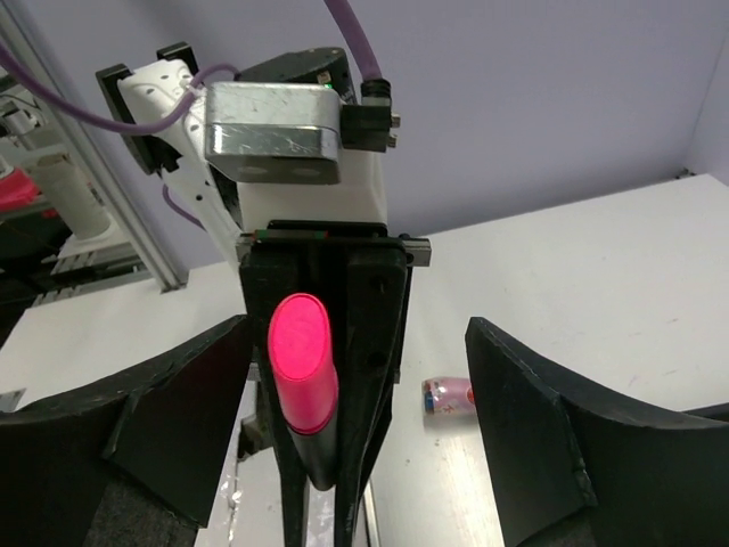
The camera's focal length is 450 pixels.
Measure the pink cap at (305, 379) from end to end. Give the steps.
True span ≈ 4.1 cm
Opposite edges: (293, 295), (313, 433)
Span in the image = √((313 - 293)² + (433 - 295)²) = 139 px
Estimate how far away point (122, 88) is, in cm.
40.4
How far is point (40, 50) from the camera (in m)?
0.583
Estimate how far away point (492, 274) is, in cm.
71.3
